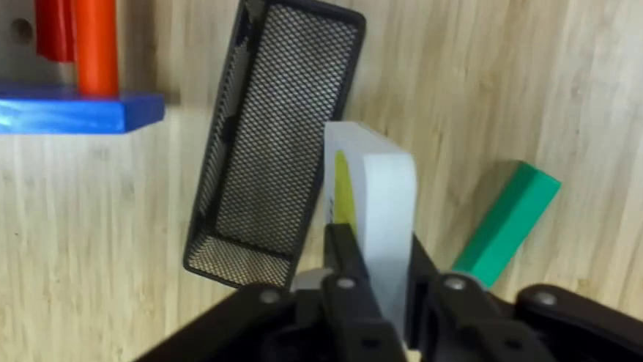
The spot at [502, 45] has a depth from the camera of 31 centimetres.
Of the spot at [58, 328] and the spot at [384, 13], the shallower in depth is the spot at [384, 13].
Measured point to point, the spot at [384, 13] and the spot at [524, 271] are 18 centimetres apart.
The distance from the camera to the spot at [223, 107] is 29 centimetres.
The depth of the spot at [524, 271] is 34 centimetres.
The spot at [394, 52] sits 31 centimetres from the camera.
The distance of the spot at [223, 107] from the spot at [502, 45] is about 16 centimetres.
